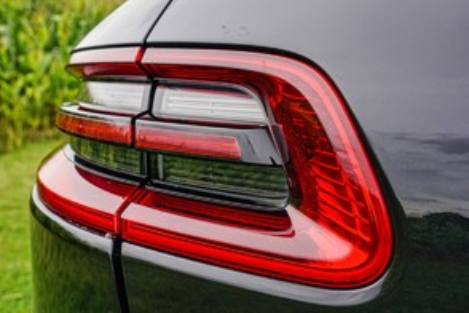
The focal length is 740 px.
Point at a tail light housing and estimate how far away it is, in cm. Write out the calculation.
Location: (228, 163)
Endpoints: (66, 106), (391, 233)
Size in the image = √((391 − 66)² + (233 − 106)²) = 349 px
True size ≈ 36.0 cm
Distance from the camera = focal length × true size / size in the image = 740 × 36.0 / 349 = 76.3 cm
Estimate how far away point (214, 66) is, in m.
0.763
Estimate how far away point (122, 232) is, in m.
0.770
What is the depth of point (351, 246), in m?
0.755
